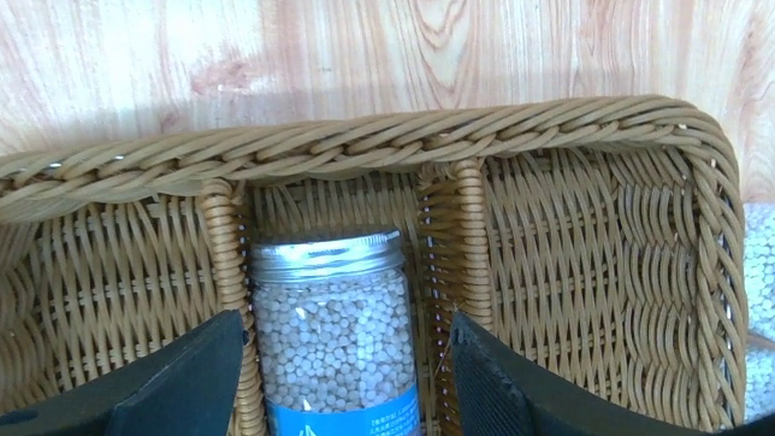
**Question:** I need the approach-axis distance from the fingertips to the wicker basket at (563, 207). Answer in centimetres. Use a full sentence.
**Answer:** The along-axis distance from the fingertips to the wicker basket at (563, 207) works out to 9.3 centimetres.

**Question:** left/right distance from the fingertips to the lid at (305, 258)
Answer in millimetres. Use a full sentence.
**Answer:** The left-right offset of the lid at (305, 258) with respect to the end effector is 13 millimetres left.

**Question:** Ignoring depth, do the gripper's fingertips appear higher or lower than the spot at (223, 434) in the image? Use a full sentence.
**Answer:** In the image, the gripper's fingertips appear higher than the spot at (223, 434).

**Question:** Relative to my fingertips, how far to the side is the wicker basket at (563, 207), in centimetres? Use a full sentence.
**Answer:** To be in line with the wicker basket at (563, 207), the fingertips should slide 10.0 centimetres right.

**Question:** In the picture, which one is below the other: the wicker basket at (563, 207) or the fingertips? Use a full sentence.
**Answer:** The fingertips appear below the wicker basket at (563, 207) in the picture.

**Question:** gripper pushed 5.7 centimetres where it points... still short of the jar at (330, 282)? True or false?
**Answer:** false

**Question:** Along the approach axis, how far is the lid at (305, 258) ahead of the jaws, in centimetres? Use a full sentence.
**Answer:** In the gripper's forward direction, the gap from the tips to the lid at (305, 258) measures 3.1 centimetres.

